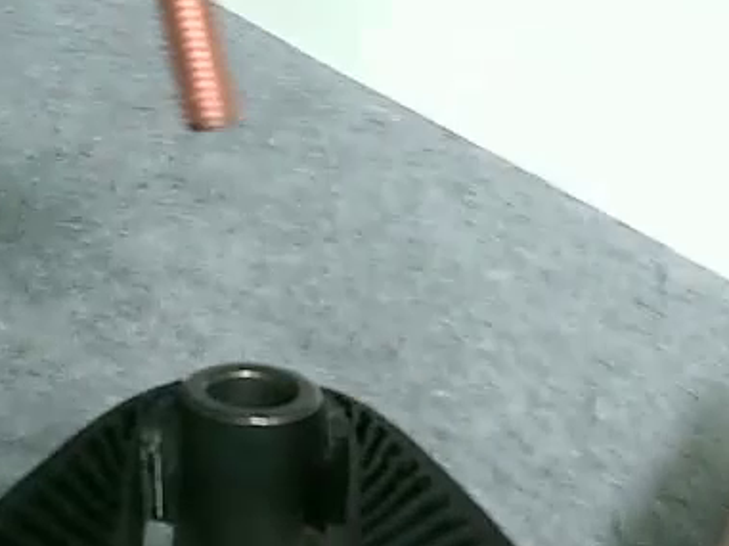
distance from point (x=307, y=520) to the black sleeve at pixel (x=238, y=522) - 1.1 centimeters
direct distance point (x=542, y=529)–point (x=31, y=198) - 23.3 centimeters
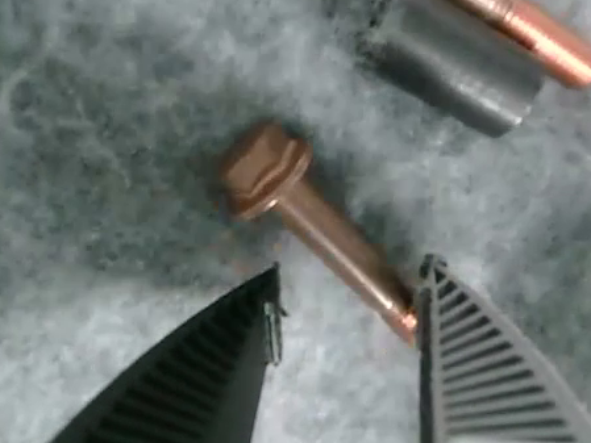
distance from point (x=254, y=306) to the loose dark sleeve at pixel (x=454, y=57) - 6.1 centimeters
direct distance point (x=369, y=226)–point (x=120, y=213) - 5.1 centimeters
